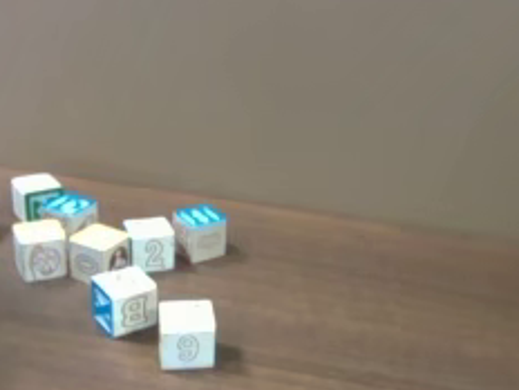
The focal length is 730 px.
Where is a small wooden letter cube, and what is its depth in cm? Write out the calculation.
Position in the image: (186, 314)
Edges: (187, 301), (187, 368)
Size in the image = 368 - 301 = 67 px
True size ≈ 3.8 cm
Depth = focal length · true size / size in the image = 730 · 3.8 / 67 = 41.4 cm
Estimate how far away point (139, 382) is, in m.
0.40
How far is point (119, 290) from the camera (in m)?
0.43
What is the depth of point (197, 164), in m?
0.64
